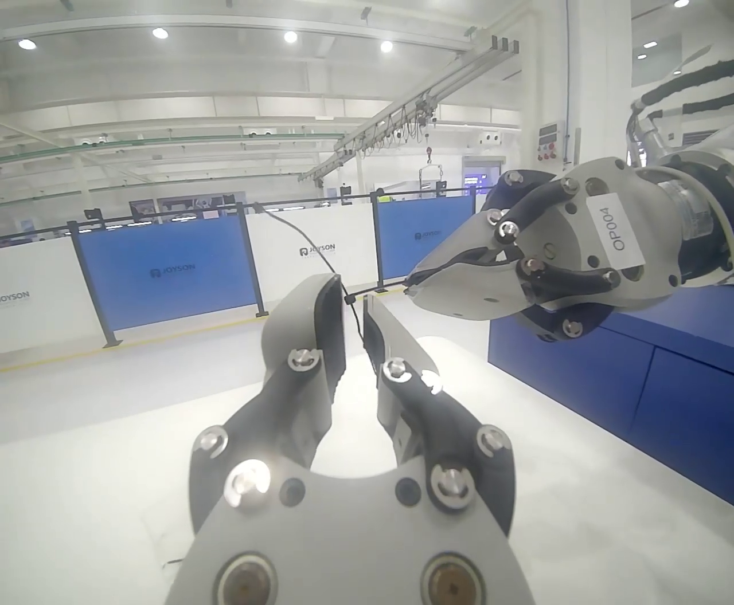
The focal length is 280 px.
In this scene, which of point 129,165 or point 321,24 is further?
point 129,165

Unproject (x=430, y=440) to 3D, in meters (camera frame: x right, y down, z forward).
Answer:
(0.019, 0.035, 0.068)

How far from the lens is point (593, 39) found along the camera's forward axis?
9.056 ft

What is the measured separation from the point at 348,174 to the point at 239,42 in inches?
100.34

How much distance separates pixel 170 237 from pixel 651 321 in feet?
10.432

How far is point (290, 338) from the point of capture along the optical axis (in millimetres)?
106

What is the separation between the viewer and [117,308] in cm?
256.3

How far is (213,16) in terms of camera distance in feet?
9.841

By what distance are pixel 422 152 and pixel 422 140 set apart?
216 mm

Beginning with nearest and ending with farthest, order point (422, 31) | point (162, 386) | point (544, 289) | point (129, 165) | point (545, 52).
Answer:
point (544, 289) → point (162, 386) → point (545, 52) → point (422, 31) → point (129, 165)

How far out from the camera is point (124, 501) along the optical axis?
0.324 metres

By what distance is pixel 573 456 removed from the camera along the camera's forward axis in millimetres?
327

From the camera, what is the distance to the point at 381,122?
16.667 ft

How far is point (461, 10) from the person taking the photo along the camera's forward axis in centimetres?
357.7

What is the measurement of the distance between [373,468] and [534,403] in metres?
0.276

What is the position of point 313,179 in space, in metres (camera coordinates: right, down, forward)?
(-0.831, -2.395, 5.313)

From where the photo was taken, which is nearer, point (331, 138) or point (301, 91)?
point (301, 91)
